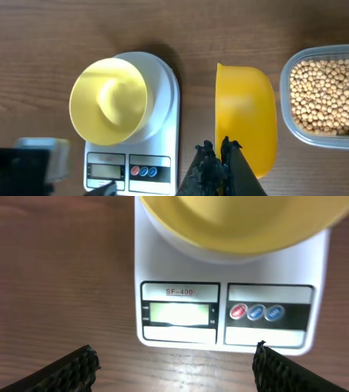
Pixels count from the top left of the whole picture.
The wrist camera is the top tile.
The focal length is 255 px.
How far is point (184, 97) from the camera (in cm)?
41.0
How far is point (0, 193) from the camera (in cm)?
22.4
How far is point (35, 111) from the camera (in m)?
0.466
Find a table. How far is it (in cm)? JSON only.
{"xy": [57, 13], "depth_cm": 50.4}
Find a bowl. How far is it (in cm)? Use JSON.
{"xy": [110, 98], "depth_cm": 39.1}
